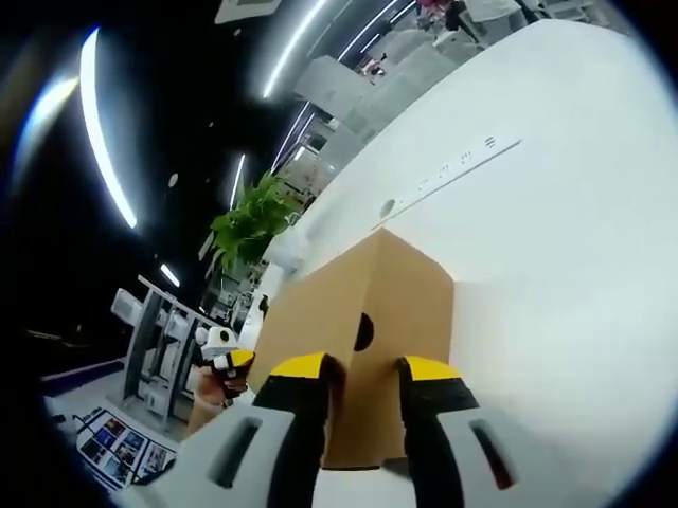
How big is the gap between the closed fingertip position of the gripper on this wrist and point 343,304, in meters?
0.034

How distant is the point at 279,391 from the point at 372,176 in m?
0.594

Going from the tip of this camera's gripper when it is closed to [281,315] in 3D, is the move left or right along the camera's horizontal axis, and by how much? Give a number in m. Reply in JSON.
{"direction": "left", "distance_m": 0.103}

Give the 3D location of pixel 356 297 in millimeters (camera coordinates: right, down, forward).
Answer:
(0, 23, 131)

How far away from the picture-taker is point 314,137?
500.9cm

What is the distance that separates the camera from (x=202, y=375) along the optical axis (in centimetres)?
30.6

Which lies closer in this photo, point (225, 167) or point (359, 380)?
point (359, 380)

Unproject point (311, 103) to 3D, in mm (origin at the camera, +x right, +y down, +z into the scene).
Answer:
(-1086, -3853, 4469)

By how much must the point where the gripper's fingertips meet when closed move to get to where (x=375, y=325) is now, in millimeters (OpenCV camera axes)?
(0, -18, -8)

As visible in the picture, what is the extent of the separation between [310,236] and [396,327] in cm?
76.8

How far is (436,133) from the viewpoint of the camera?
0.384m

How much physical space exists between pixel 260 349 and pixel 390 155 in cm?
55.4

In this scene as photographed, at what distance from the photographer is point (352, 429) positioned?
8.9 centimetres

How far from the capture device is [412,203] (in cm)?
33.5

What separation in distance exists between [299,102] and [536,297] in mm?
6125

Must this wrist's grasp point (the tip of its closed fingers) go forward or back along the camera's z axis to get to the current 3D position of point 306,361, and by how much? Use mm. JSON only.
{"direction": "back", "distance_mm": 27}

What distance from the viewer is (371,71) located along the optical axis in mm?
3954

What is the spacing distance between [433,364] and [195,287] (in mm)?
5476

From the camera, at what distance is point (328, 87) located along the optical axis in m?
4.169

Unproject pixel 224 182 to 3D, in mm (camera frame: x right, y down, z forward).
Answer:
(-2850, -1644, 4011)

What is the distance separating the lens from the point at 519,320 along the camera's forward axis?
0.411 ft

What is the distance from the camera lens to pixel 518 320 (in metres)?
0.126

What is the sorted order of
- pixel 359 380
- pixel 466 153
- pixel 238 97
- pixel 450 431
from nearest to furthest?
pixel 450 431 < pixel 359 380 < pixel 466 153 < pixel 238 97

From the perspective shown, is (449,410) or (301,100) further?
(301,100)

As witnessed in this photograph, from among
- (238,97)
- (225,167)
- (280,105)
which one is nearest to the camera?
(238,97)

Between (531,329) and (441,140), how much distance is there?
0.366 meters

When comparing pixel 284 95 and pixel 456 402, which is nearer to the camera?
pixel 456 402
